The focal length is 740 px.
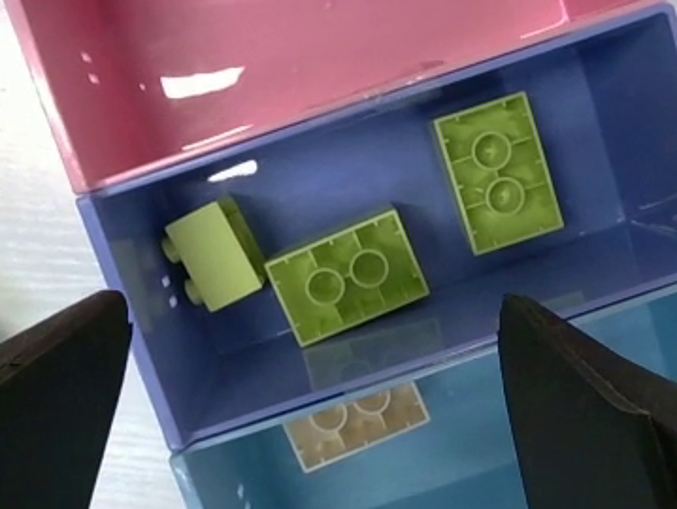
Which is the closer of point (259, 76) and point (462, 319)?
point (462, 319)

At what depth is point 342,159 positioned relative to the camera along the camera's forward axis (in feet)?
0.86

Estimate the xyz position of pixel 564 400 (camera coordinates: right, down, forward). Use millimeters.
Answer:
(32, 21, 107)

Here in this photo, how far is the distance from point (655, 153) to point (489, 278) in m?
0.07

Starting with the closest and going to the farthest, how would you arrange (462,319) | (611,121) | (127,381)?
1. (462,319)
2. (611,121)
3. (127,381)

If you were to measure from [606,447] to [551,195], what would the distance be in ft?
0.55

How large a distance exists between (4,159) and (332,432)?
5.96 inches

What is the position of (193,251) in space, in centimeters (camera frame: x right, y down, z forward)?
(-4.6, -0.1, 23.8)

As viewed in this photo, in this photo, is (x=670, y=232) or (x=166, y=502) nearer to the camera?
(x=670, y=232)

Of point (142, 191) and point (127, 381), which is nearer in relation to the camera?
point (142, 191)

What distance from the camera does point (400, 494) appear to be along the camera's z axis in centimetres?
28.6

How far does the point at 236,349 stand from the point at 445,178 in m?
0.10

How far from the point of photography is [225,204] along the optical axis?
0.25 meters

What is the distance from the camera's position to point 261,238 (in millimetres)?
268

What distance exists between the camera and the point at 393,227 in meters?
0.25

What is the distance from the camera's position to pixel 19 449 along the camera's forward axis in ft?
0.34

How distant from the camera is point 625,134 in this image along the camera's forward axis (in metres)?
0.24

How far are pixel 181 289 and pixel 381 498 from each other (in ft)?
0.37

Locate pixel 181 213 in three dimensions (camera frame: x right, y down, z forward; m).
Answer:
(-0.056, -0.015, 0.265)

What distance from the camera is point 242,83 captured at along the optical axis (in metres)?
0.26

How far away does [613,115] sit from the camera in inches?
9.75

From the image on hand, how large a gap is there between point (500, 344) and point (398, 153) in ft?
0.42

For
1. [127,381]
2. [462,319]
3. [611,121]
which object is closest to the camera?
[462,319]
